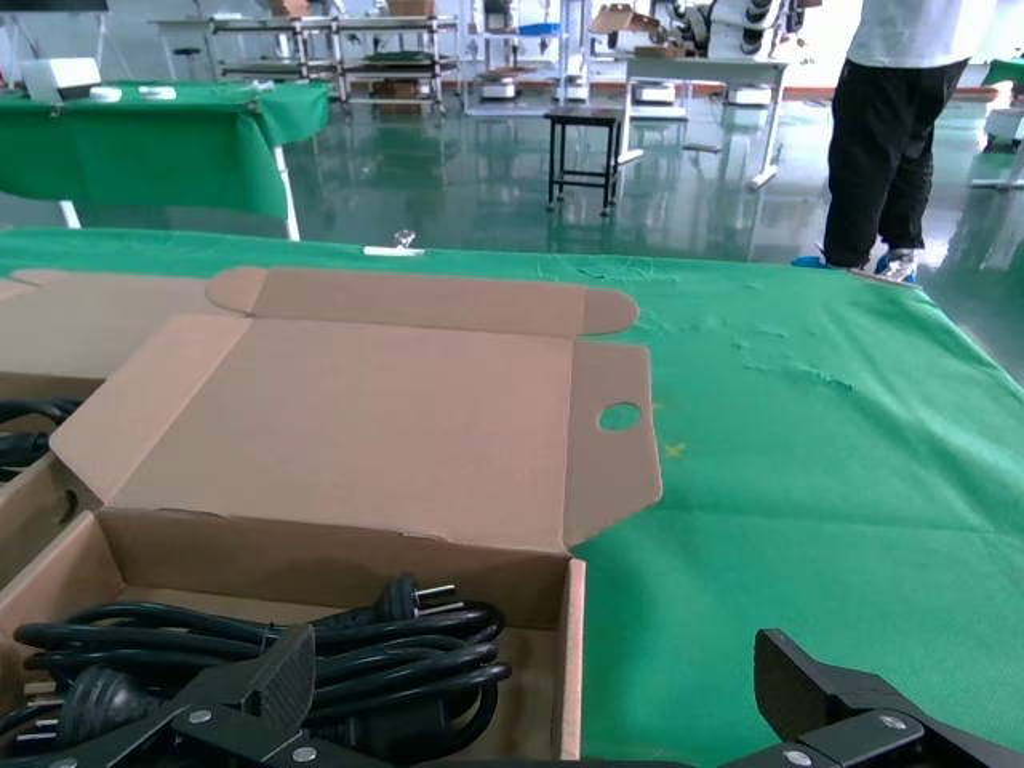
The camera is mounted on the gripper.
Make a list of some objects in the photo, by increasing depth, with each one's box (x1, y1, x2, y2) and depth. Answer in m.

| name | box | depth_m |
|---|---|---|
| black power cable | [14, 576, 510, 765] | 0.237 |
| open cardboard box | [0, 269, 661, 757] | 0.342 |
| black power cable | [0, 398, 82, 482] | 0.375 |
| open cardboard box | [0, 269, 221, 586] | 0.491 |
| white box | [21, 58, 101, 102] | 2.073 |
| black stool | [544, 107, 622, 216] | 2.945 |
| metal shelf cart | [333, 16, 462, 114] | 4.846 |
| metal shelf cart | [461, 0, 592, 117] | 5.002 |
| metal shelf cart | [210, 16, 344, 93] | 5.110 |

